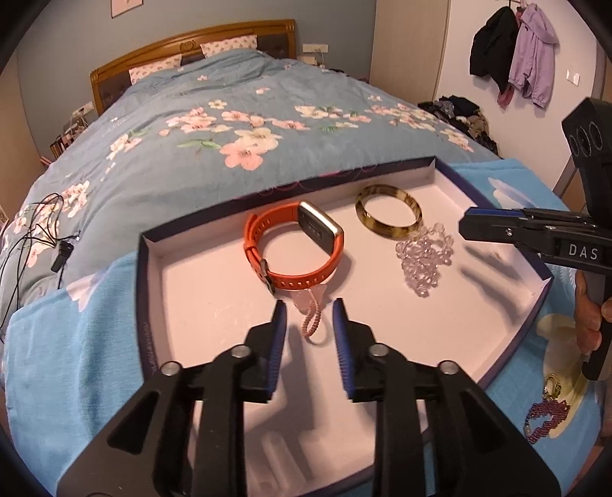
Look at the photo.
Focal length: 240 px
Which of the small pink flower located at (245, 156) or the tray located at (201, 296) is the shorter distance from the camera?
The tray
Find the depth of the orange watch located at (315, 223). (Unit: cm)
17 cm
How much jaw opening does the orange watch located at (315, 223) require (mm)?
64 mm
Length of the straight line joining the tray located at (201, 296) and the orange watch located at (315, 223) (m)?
0.09 m
